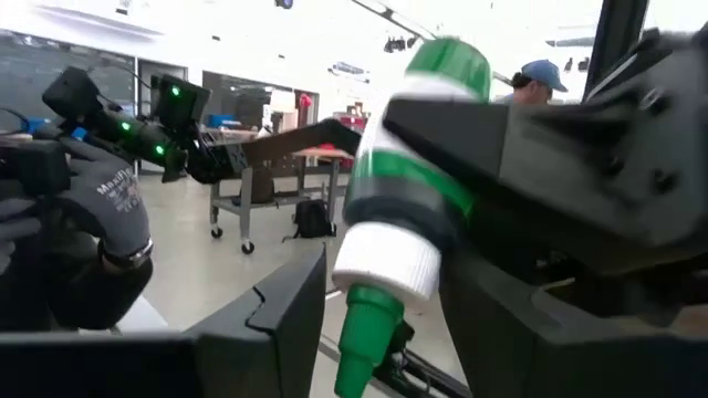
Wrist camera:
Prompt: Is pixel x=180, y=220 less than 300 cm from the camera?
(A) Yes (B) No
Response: (B)

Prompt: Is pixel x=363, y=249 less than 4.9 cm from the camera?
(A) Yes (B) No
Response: (B)

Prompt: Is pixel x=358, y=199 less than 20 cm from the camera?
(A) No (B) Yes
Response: (B)

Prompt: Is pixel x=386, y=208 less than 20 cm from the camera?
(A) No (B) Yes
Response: (B)

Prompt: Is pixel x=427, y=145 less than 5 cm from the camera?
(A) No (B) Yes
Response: (A)

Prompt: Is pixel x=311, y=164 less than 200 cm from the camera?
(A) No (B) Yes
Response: (A)

